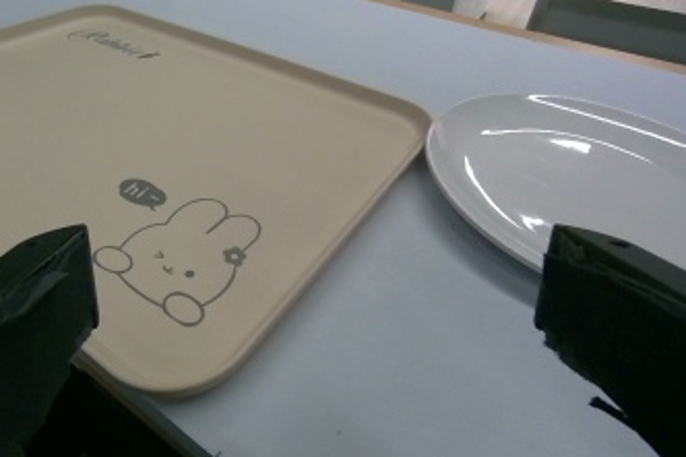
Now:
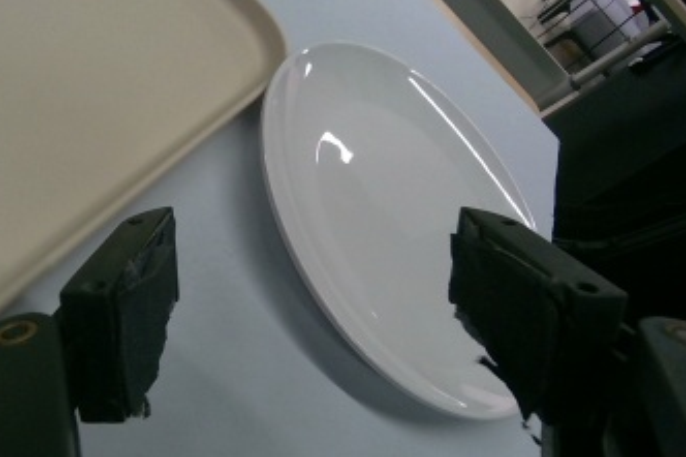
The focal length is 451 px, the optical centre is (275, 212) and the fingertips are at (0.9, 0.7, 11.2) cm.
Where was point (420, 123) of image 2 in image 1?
[569, 127]
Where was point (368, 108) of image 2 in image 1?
[512, 131]
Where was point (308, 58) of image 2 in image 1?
[446, 118]
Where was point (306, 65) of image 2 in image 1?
[445, 122]
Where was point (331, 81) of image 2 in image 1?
[469, 123]
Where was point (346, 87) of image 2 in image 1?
[485, 124]
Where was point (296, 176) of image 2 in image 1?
[465, 183]
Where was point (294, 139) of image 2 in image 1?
[456, 165]
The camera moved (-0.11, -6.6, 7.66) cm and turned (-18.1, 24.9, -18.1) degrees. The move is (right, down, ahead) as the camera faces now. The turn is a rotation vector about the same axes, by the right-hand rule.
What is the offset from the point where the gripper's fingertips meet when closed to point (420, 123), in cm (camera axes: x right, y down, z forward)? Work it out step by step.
In image 1: (569, 127)
Lens distortion: small
Without the rotation = (569, 127) rotated by (18.1, -24.9, 18.1) degrees = (384, 57)
Disparity in y = 57 - 123 = -66 px
Pixels from centre = 57 - 212 = -155 px
Depth = (focal length * move down - pixels from centre * move ahead) / disparity = (451 * (-6.6) - (-155) * 7.66) / (-66) = (-2976.6 - (-1187.3)) / (-66) = -1789.3 / (-66) = 27.1 cm
Right of the camera = (x - centre x) * depth / focal length = (420 - 275) * 27.1 / 451 = 8.7 cm
Down from the camera = (y - centre y) * depth / focal length = (123 - 212) * 27.1 / 451 = -5.3 cm
Offset = (right, down, depth) - fingertips = (8.7, -5.3, 27.1) - (0.9, 0.7, 11.2) = (7.8, -6.0, 15.9) cm
Would closing now pinch that exact spot? no
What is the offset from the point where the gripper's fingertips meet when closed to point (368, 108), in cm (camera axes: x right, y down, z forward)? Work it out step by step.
In image 1: (512, 131)
Lens distortion: small
Without the rotation = (512, 131) rotated by (18.1, -24.9, 18.1) degrees = (343, 40)
Disparity in y = 40 - 108 = -68 px
Pixels from centre = 40 - 212 = -172 px
Depth = (focal length * move down - pixels from centre * move ahead) / disparity = (451 * (-6.6) - (-172) * 7.66) / (-68) = (-2976.6 - (-1317.52)) / (-68) = -1659.08 / (-68) = 24.4 cm
Right of the camera = (x - centre x) * depth / focal length = (368 - 275) * 24.4 / 451 = 5.0 cm
Down from the camera = (y - centre y) * depth / focal length = (108 - 212) * 24.4 / 451 = -5.6 cm
Offset = (right, down, depth) - fingertips = (5.0, -5.6, 24.4) - (0.9, 0.7, 11.2) = (4.1, -6.3, 13.2) cm
Would closing now pinch that exact spot? no
